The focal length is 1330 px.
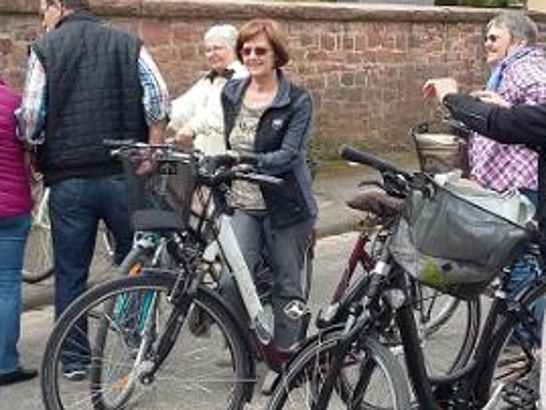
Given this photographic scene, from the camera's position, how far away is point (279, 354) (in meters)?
5.81

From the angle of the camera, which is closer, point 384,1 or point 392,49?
point 392,49

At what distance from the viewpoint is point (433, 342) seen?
501cm

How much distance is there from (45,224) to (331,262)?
2.52 m

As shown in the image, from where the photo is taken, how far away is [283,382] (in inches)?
172

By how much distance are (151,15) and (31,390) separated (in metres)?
6.84

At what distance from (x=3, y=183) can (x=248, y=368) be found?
6.02 feet

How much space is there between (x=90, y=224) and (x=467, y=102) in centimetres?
279

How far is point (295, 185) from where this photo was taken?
19.8 feet

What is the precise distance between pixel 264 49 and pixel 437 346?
164 centimetres

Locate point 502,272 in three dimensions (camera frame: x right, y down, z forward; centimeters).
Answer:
(79, 23, 453)

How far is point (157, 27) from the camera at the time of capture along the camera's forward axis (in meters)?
12.8

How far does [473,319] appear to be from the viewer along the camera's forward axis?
16.7 ft

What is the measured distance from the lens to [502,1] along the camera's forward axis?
52241mm

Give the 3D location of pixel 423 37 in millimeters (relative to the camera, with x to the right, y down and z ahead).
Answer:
(1971, -2196, 17408)

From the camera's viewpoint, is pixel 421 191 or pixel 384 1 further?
pixel 384 1

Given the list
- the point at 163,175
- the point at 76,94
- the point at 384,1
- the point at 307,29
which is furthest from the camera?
the point at 384,1

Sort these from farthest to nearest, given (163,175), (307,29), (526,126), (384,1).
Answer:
(384,1) → (307,29) → (163,175) → (526,126)

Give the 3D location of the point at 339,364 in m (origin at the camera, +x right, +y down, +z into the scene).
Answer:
(0.22, 0.52, 4.31)

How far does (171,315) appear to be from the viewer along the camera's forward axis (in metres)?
5.14

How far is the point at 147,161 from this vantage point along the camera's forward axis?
17.2 feet

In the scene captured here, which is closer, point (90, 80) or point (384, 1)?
point (90, 80)

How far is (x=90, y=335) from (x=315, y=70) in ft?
35.0
